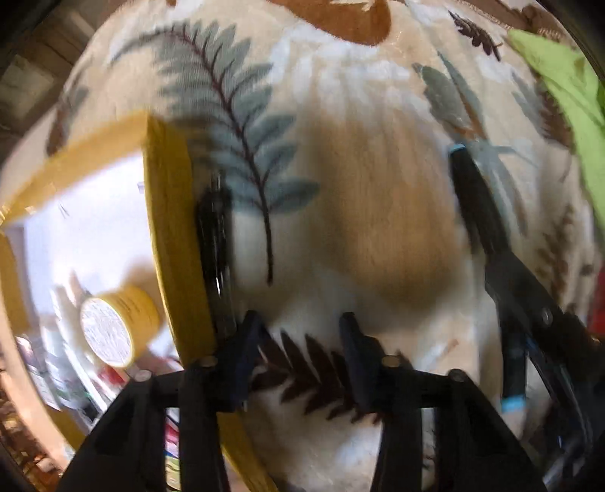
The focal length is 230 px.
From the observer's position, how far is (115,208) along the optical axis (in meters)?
0.100

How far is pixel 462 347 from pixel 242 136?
0.581 feet

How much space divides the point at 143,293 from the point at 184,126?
0.301 feet

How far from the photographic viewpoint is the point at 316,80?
0.332ft

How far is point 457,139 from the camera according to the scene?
0.329ft

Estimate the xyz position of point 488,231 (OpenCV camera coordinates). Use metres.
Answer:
(0.080, -0.010, 0.075)

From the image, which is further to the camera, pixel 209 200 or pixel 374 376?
pixel 209 200

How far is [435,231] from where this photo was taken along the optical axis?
10.7cm

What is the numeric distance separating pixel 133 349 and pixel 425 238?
15.1 cm

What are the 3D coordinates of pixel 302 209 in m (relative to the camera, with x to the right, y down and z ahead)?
(0.001, -0.022, 0.108)

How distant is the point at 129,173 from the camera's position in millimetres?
99

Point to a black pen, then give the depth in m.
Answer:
(216, 257), 0.106 m

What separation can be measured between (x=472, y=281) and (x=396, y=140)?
9.1 centimetres

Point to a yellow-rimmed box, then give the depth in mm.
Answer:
(170, 227), 77 mm

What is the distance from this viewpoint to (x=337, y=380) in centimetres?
11.4

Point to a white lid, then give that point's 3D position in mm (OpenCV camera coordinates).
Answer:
[114, 329], at (-83, 33, 75)

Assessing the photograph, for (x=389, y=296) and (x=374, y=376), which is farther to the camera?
(x=389, y=296)

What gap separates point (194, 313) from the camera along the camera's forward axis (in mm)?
86

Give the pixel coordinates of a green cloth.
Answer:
(567, 95)

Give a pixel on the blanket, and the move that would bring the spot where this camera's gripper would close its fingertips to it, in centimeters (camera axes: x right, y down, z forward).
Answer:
(378, 208), offset (3.8, -5.8, -2.3)

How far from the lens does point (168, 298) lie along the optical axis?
69 millimetres

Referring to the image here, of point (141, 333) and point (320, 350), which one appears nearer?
point (141, 333)
